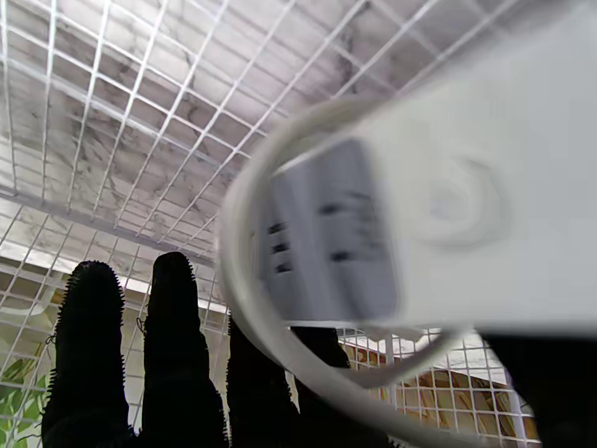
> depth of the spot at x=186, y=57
approx. 5 inches
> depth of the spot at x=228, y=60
approx. 5 inches
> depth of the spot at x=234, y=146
approx. 6 inches
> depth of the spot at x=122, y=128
approx. 6 inches
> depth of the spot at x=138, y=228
approx. 10 inches
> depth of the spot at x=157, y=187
approx. 8 inches
